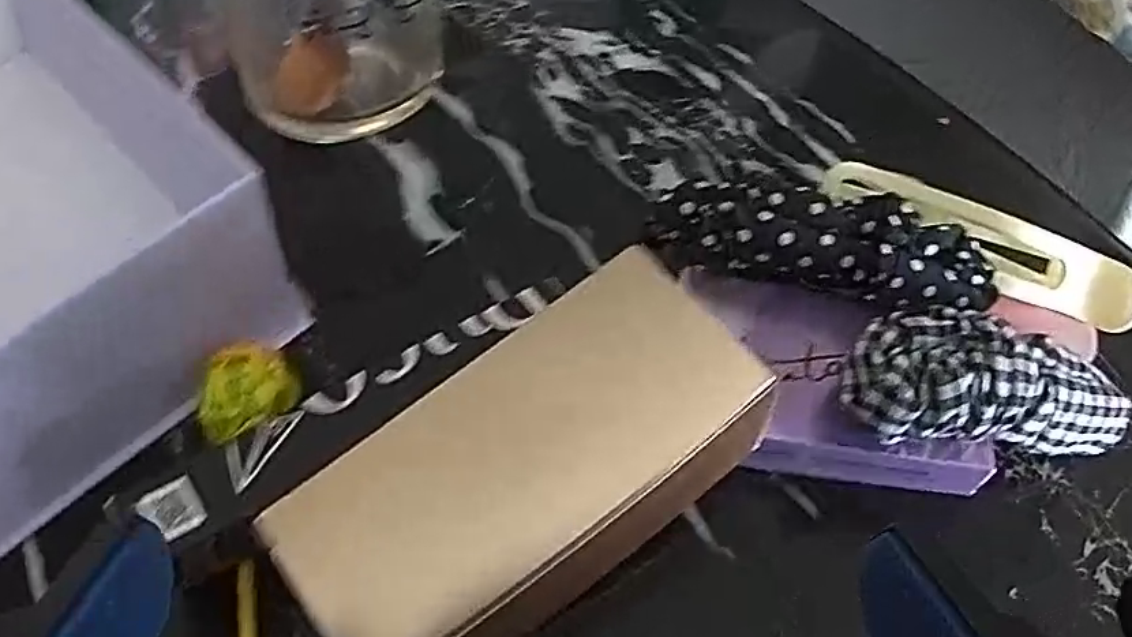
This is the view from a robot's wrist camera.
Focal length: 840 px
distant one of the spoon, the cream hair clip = the spoon
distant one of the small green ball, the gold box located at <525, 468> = the small green ball
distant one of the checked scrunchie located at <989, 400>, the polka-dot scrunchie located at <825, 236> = the polka-dot scrunchie
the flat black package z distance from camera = 0.17m
